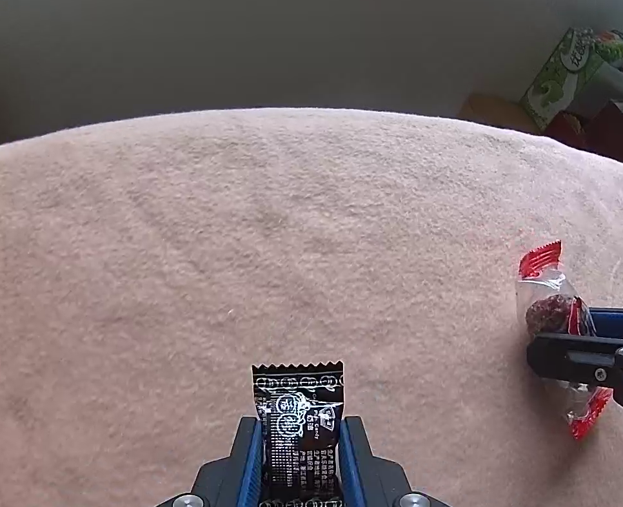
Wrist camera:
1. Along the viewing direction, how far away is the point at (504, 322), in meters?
0.17 meters
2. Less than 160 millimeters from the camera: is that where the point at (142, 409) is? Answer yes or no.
yes
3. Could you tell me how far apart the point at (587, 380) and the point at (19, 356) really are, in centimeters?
21 centimeters
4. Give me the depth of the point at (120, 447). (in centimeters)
11 centimeters
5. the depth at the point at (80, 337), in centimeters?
12 centimeters
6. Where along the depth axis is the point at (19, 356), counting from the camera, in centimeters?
12 centimeters
